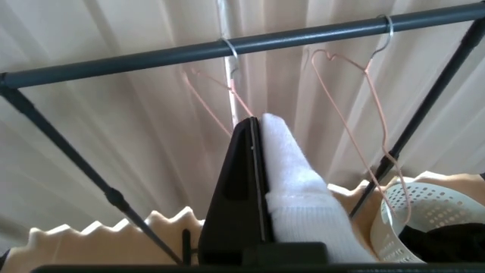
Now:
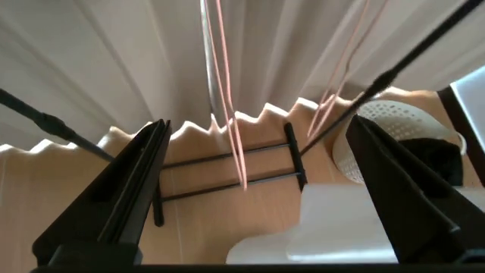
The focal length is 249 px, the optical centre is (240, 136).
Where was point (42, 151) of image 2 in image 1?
[91, 232]
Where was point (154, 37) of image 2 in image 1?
[196, 133]
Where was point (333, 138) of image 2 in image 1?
[370, 220]
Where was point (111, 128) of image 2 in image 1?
[153, 212]
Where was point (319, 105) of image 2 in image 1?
[351, 191]
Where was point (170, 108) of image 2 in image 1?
[206, 192]
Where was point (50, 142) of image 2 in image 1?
[99, 225]
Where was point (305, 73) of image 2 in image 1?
[328, 159]
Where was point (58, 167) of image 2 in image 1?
[102, 249]
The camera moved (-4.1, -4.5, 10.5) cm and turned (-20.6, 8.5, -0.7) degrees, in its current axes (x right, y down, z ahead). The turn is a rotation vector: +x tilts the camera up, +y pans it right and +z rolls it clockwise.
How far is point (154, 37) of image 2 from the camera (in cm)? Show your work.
Match in image 1: (196, 133)
Lens distortion: small
Corrected for the turn = (196, 133) rotated by (20.6, -8.5, 0.7) degrees = (152, 36)
Shift in x = 152 - 154 = -2 px, too small to triangulate
Depth by eye ≈ 70.3 cm
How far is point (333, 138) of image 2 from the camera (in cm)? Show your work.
Match in image 1: (370, 220)
Lens distortion: small
Corrected for the turn = (370, 220) rotated by (20.6, -8.5, 0.7) degrees = (320, 126)
Shift in x = 320 - 333 = -13 px
Pixels from centre = 320 - 240 = 80 px
Depth = (focal length × move right - pixels from centre × move ahead) / shift = (249 × (-4.1) - 80 × 10.5) / (-13) = (-1020.9 - 840) / (-13) = -1860.9 / (-13) = 143.1 cm
